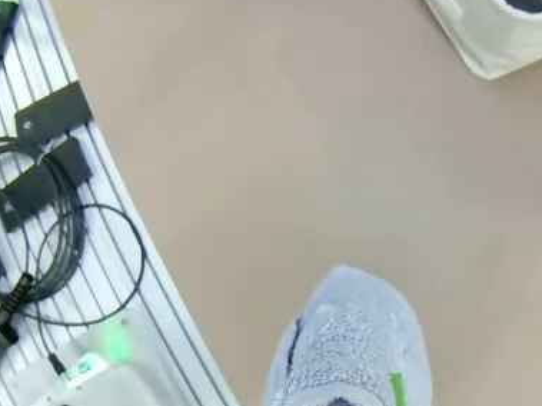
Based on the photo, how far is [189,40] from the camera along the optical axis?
48.4cm

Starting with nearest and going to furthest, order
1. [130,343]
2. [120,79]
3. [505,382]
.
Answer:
[505,382] < [120,79] < [130,343]

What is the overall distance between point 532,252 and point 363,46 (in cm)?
24.1

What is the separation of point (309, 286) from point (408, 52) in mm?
230

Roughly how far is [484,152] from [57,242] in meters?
0.520

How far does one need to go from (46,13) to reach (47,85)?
0.114 metres

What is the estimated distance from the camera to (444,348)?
1.412ft

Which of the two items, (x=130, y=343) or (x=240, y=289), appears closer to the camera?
(x=240, y=289)

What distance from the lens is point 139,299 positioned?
2.055 ft

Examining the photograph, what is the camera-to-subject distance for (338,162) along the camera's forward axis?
1.492ft

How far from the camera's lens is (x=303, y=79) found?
46.4 centimetres

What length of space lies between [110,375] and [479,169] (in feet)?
1.530

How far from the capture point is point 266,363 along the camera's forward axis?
0.455 m

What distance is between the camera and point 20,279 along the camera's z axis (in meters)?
0.614

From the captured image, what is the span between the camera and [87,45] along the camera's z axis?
50.2 cm

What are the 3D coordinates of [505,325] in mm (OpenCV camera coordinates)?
(209, 107, 422)

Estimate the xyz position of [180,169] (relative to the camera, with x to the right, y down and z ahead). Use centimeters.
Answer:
(-8.3, -3.2, 47.7)

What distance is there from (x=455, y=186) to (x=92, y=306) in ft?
1.526

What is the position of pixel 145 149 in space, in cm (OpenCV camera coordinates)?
(-11.9, -5.2, 48.4)

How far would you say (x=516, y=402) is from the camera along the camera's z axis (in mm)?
416

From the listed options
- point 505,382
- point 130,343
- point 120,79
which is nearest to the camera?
point 505,382

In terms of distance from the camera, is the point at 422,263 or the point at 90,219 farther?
the point at 90,219
